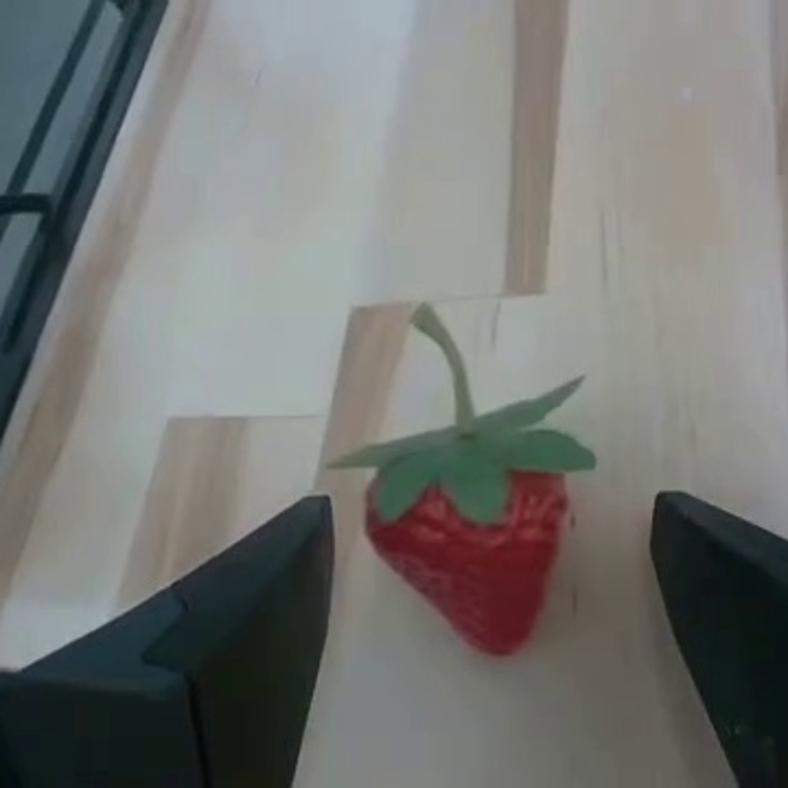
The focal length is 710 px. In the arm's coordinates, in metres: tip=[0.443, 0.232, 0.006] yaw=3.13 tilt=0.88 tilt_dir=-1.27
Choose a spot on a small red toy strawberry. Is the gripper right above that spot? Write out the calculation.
Small red toy strawberry: pixel (469, 543)
Spot straight below the gripper: (496, 519)
Offset right in the picture ≈ 0.001 m
Offset up in the picture ≈ -0.008 m
Picture right, in the arm's axes = (cos(yaw), sin(yaw)) = (cos(3.13), sin(3.13)) = (-1.000, 0.012)
Picture up, in the arm's axes = (-sin(yaw), cos(yaw)) = (-0.012, -1.000)
Move = offset right * picture right + offset up * picture up = 0.001 * (-1.000, 0.012) + (-0.008) * (-0.012, -1.000) = (-0.001, 0.008) m
Target = tip + move = (0.443, 0.232) + (-0.001, 0.008) = (0.442, 0.240) m
Distance to move = sqrt((-0.001)^2 + 0.008^2) = 0.008 m
Lined up (within 0.02 m)? 0.008 < 0.02, so yes
